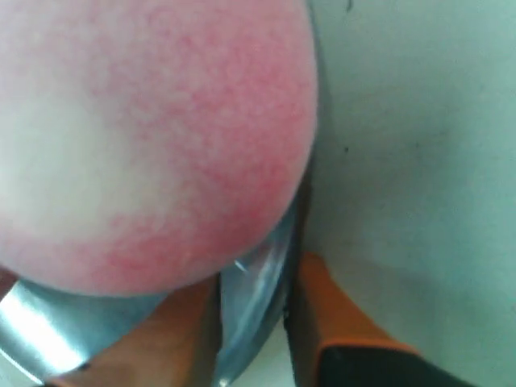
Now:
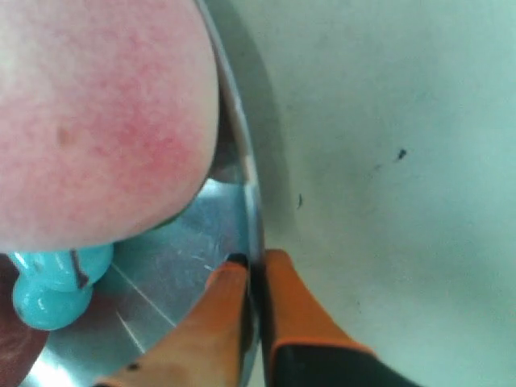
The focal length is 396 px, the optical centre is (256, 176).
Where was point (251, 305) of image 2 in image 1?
on the gripper
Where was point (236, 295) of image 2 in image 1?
on the gripper
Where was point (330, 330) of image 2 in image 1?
on the gripper
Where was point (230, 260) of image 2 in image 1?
on the gripper
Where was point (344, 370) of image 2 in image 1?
on the gripper
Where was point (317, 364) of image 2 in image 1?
on the gripper
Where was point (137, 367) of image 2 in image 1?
on the gripper
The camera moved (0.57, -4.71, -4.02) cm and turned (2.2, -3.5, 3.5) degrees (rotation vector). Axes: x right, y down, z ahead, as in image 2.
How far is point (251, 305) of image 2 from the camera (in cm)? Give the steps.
Same point in image 1: it moves with the camera, so can't triangulate
Estimated depth ~ 10.2 cm
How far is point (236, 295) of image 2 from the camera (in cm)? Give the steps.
Same point in image 1: it moves with the camera, so can't triangulate
Estimated depth ~ 8.9 cm
